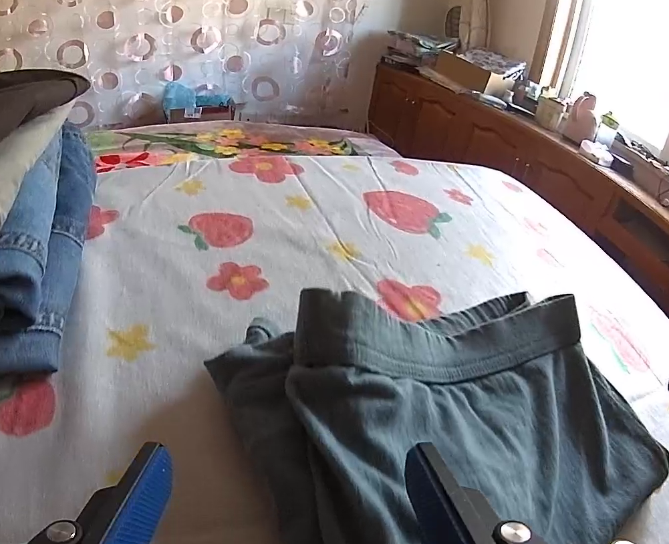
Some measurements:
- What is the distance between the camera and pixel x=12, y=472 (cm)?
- Approximately 11.3 cm.
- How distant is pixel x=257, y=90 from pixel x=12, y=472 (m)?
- Roughly 2.067 m.
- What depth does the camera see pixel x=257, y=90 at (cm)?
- 191.3 cm from the camera.
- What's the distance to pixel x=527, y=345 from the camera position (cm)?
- It's roughly 20.8 cm from the lens.
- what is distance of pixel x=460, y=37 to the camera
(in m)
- 1.893 m, roughly.
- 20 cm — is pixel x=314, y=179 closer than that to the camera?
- No.
